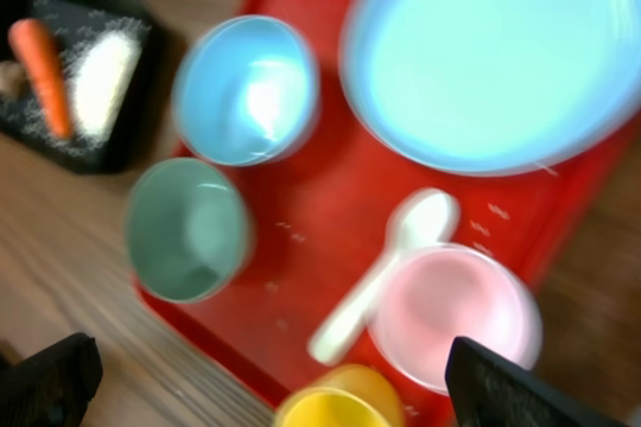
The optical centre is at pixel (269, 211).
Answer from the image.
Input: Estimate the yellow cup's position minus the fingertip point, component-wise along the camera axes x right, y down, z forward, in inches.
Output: (2.0, 2.8, 5.7)
